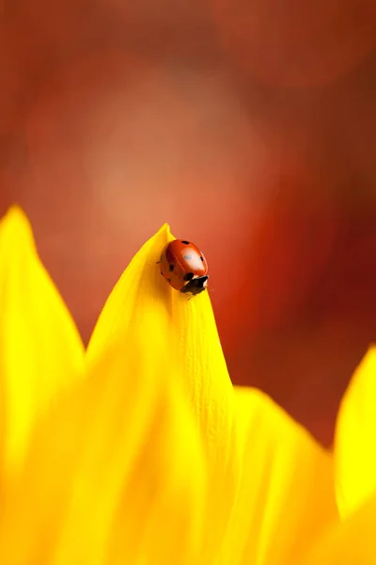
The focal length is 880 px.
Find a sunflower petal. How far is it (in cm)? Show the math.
Location: (189, 357)
Opposite edges: (135, 255), (226, 526)
Size in the image = √((226 - 135)² + (526 - 255)²) = 286 px
True size ≈ 3.0 cm
Depth = focal length × true size / size in the image = 880 × 3.0 / 286 = 9.2 cm
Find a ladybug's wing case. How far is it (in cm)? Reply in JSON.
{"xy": [182, 263], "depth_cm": 9.2}
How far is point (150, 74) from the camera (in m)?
0.101
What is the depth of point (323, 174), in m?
0.110
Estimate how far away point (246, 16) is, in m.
0.104
